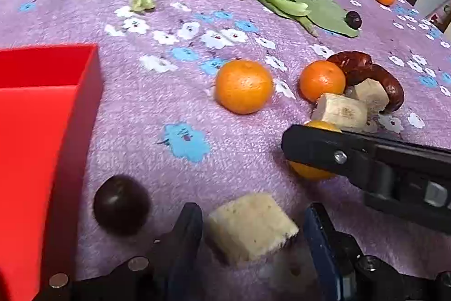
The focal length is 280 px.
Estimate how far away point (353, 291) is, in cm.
6.9
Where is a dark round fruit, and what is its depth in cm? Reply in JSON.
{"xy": [121, 205], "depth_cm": 10.4}
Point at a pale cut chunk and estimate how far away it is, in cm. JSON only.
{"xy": [250, 233], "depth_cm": 10.7}
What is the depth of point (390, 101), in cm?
20.7
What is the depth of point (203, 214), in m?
0.130
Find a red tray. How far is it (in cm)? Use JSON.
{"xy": [87, 85], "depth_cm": 12.9}
